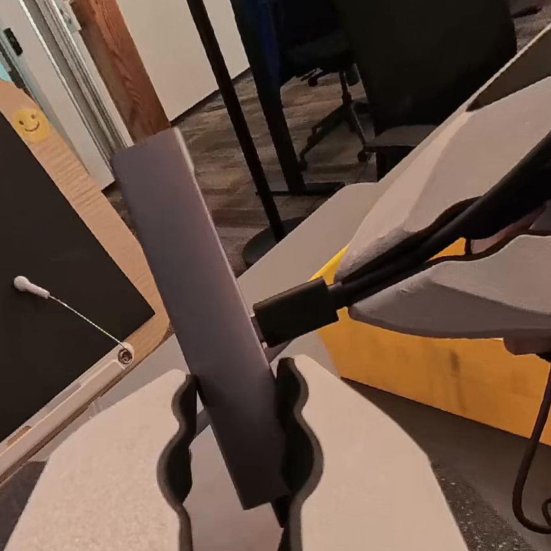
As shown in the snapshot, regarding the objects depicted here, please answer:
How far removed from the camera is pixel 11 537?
6.8cm

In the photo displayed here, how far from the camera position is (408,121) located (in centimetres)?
145.4

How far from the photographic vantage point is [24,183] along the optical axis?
399 mm

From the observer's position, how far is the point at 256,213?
2928 mm

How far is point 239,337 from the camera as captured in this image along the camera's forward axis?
0.135 m

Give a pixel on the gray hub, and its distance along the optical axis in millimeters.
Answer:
(201, 295), 138 millimeters

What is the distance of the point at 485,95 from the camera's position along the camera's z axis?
154 millimetres
